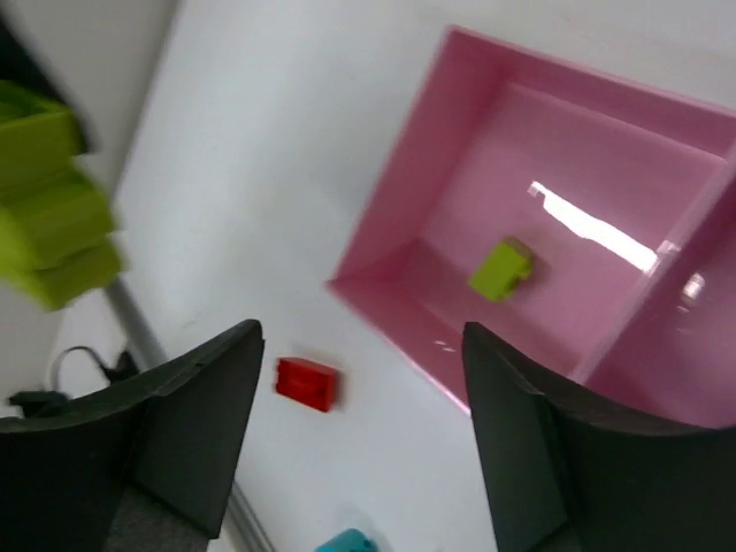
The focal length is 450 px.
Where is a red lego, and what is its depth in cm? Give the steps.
Position in the image: (307, 382)
Endpoints: (300, 401), (313, 362)
Size in the image = √((313 - 300)² + (401 - 362)²) = 41 px
Real size ≈ 3.4 cm
Distance from the camera = focal length × real size / size in the image = 450 × 3.4 / 41 = 37.3 cm
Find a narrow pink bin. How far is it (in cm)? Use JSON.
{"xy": [606, 171], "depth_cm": 25.2}
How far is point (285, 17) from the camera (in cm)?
43.3
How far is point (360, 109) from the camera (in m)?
0.369
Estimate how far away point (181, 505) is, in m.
0.089
